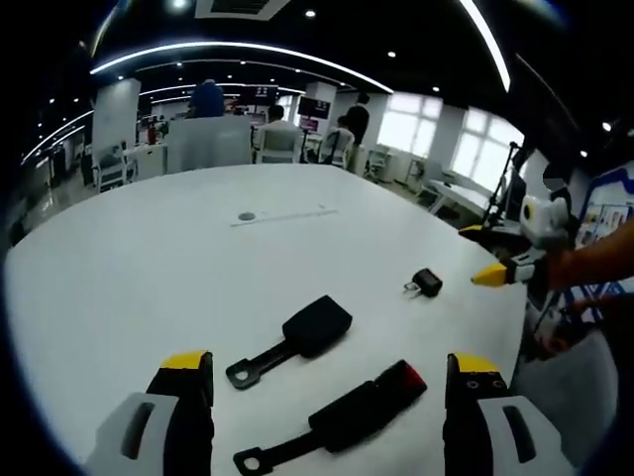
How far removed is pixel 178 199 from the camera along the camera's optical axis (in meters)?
0.48

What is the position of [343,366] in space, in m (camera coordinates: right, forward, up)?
(0.019, 0.217, -0.129)

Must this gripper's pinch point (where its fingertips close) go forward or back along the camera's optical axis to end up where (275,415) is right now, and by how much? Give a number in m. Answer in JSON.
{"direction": "forward", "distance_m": 0.040}

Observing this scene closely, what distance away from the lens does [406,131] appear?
3807 millimetres

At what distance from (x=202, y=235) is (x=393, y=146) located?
4.79m

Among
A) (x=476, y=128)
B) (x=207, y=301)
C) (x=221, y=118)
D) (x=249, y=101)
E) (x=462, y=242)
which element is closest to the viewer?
(x=207, y=301)

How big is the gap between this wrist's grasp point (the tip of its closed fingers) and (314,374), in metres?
0.12

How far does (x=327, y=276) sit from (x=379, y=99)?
549.7 cm

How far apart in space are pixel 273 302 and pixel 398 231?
0.40 m

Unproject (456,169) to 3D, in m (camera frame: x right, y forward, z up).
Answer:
(2.554, 3.338, 1.674)

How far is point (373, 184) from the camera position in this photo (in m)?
0.93

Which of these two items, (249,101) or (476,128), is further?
(476,128)

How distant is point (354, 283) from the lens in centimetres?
34.0

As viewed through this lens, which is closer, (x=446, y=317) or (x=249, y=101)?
(x=446, y=317)

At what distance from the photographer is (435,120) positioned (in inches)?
128.23

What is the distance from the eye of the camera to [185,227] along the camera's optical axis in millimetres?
380

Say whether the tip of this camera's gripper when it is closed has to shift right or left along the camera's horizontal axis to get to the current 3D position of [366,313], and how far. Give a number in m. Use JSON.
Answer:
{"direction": "right", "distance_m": 0.053}

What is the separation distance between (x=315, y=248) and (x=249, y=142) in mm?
847

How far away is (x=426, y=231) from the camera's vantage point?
1.955ft

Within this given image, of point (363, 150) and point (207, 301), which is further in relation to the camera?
point (363, 150)

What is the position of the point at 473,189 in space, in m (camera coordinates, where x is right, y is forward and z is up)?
(2.732, 3.106, 1.195)

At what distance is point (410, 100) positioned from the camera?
3.49 meters

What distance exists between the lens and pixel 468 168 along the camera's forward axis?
312.4cm

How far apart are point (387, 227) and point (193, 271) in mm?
473

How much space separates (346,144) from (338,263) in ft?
8.76

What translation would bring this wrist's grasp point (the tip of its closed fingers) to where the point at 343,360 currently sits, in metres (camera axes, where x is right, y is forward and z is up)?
(0.016, 0.108, -0.066)

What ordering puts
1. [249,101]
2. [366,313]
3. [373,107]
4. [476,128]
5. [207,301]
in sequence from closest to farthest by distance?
1. [207,301]
2. [366,313]
3. [249,101]
4. [476,128]
5. [373,107]
